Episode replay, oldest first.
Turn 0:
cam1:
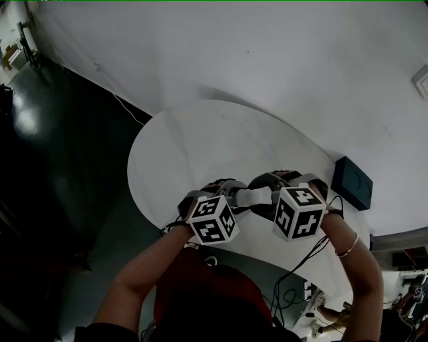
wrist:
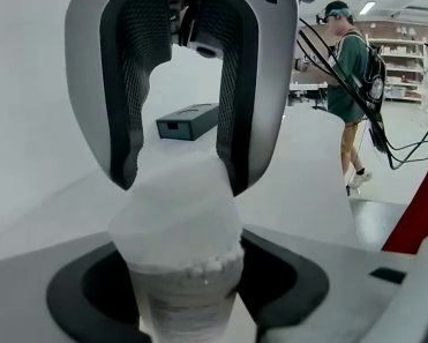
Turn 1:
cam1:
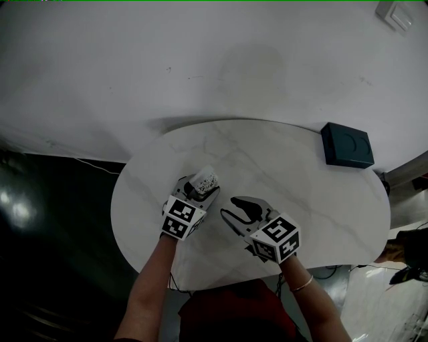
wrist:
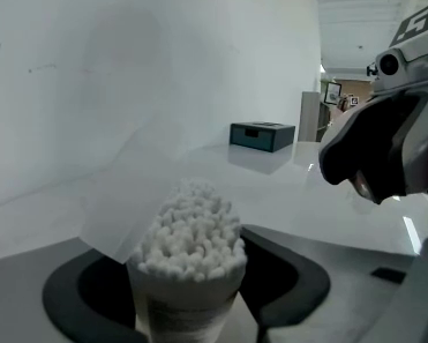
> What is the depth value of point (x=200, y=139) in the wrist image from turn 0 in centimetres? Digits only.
53.1
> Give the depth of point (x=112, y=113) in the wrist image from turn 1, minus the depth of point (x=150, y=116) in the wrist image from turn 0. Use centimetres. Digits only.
-26.6
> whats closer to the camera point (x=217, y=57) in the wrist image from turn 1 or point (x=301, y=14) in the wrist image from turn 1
point (x=217, y=57) in the wrist image from turn 1
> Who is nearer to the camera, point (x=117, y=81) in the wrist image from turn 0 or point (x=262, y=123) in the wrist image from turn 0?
point (x=117, y=81) in the wrist image from turn 0
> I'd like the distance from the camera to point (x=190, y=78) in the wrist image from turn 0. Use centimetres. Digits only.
67.4
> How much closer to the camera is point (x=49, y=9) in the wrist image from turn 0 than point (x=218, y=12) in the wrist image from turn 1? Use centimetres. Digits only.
19.9
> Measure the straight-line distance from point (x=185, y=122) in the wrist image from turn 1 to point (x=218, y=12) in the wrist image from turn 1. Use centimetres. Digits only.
35.6
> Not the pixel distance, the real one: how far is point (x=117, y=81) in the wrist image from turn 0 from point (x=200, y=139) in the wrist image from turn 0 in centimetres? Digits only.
46.9
